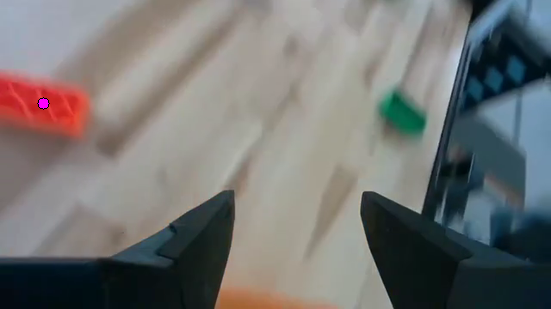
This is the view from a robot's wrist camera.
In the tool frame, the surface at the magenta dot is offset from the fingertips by 7.1 in to the left, 0.9 in up and 4.1 in forward.
